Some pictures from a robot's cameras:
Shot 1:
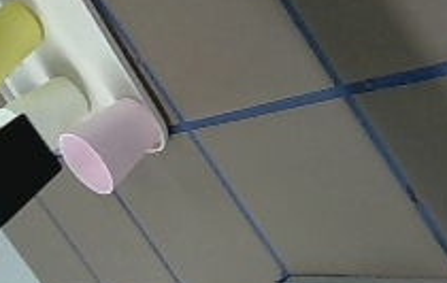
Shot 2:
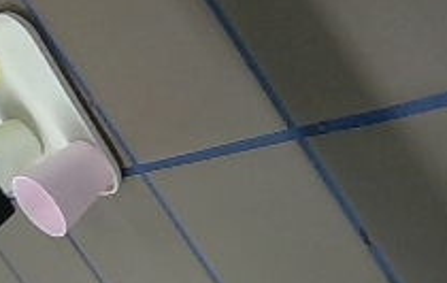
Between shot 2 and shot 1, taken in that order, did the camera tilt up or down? down
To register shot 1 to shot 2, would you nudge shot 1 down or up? down
